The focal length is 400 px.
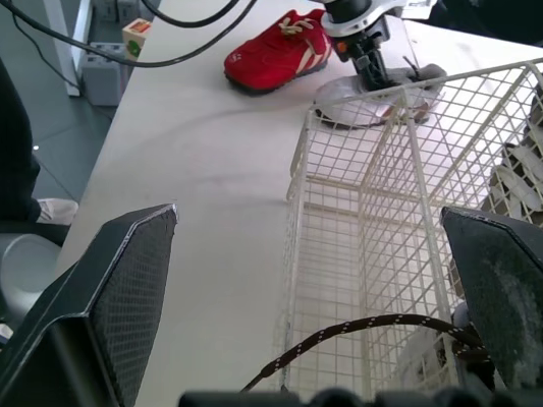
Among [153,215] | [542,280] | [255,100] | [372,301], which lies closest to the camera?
[542,280]

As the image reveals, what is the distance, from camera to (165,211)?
9.6cm

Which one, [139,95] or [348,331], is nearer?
[348,331]

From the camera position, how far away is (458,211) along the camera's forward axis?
95mm

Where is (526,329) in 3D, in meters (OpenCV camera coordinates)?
(0.044, 0.022, 0.068)

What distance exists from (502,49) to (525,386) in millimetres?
734

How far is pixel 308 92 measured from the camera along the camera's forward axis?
0.492 m

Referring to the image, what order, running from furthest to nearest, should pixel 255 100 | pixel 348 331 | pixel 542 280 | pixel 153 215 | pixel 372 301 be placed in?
pixel 255 100
pixel 372 301
pixel 348 331
pixel 153 215
pixel 542 280

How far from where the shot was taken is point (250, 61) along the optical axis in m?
0.455

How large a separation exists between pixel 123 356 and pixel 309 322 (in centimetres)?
25.7

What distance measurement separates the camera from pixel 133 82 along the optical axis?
1.483ft

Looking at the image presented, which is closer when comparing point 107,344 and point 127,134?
point 107,344

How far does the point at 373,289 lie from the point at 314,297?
2.14 inches

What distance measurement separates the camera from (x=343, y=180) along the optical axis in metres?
0.365

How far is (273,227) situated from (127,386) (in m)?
0.293

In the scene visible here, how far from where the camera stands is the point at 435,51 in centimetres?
60.3

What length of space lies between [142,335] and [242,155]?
340 millimetres

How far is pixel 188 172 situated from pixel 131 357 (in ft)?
1.059

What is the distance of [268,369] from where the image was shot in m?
0.175

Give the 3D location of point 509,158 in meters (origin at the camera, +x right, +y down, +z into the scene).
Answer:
(0.162, -0.031, 0.264)

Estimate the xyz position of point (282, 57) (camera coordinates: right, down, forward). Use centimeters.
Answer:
(1.3, -17.1, 46.3)

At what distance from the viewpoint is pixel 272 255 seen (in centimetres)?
34.4

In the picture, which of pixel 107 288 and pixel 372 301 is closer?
pixel 107 288
